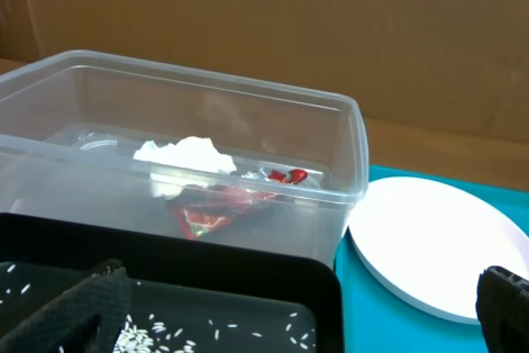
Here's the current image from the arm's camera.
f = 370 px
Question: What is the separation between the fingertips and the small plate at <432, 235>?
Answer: The gap from the gripper tips to the small plate at <432, 235> is around 0.308 m.

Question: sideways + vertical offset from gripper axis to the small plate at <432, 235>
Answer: To line the gripper up with the small plate at <432, 235> in its own frame, it should move 0.129 m to the right and 0.167 m down.

